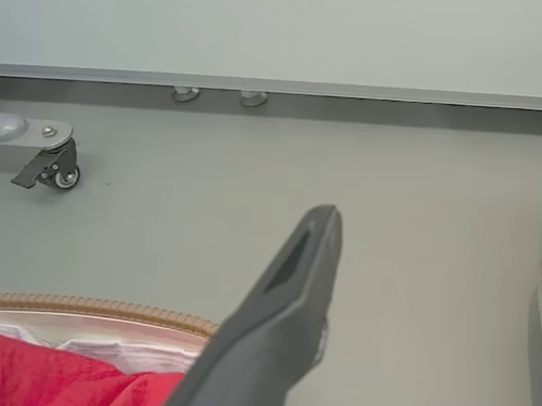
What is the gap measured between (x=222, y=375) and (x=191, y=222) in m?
0.613

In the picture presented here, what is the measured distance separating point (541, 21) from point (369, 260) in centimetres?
33.4

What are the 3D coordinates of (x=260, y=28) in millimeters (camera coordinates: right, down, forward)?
(-12, -211, 665)

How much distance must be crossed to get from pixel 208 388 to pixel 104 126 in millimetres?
808

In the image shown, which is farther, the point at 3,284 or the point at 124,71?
the point at 124,71

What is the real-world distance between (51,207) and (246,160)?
0.782 feet

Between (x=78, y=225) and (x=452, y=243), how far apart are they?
445 millimetres

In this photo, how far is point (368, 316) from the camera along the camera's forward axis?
0.549 metres

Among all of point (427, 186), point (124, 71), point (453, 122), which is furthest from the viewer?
point (124, 71)

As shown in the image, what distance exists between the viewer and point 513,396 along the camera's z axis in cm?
46.0

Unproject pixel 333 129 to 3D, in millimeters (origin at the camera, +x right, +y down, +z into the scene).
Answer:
(86, -103, 753)

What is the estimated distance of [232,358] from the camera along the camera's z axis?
3.14 inches

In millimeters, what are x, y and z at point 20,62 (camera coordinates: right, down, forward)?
(-330, -193, 826)

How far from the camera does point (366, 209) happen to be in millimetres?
642

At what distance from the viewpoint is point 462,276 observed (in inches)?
21.71

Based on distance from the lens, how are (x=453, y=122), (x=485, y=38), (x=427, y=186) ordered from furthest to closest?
(x=453, y=122), (x=427, y=186), (x=485, y=38)

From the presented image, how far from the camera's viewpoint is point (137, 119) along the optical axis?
33.09 inches

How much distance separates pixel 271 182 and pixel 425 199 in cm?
19.8

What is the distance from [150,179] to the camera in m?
0.752

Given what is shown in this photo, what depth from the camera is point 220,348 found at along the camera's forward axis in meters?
0.082

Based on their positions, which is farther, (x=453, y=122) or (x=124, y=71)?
(x=124, y=71)

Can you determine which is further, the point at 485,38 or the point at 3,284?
the point at 3,284

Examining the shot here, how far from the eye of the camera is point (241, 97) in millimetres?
833
